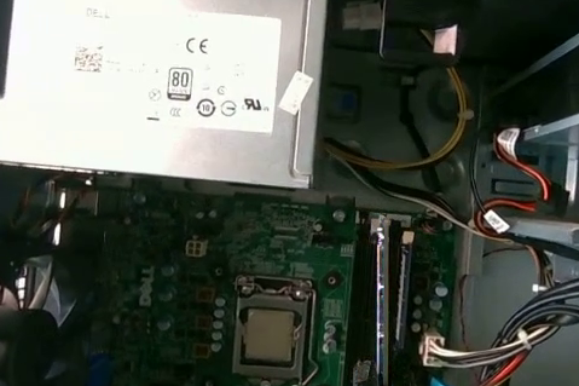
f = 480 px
How far is the white sticker from where the picture was taken?
A) 9 centimetres B) 18 centimetres C) 5 centimetres D) 33 centimetres
=> B
How far is the grey power box from where the picture was taken?
A) 119 centimetres B) 33 centimetres C) 18 centimetres D) 63 centimetres
=> C
Could you tell me how far apart the white sticker at (180,74) and the grey power box at (150,69) really are? No need to be exact.
=> 1 centimetre
Figure out the length of the white sticker.
A) 17 centimetres B) 8 centimetres
=> B
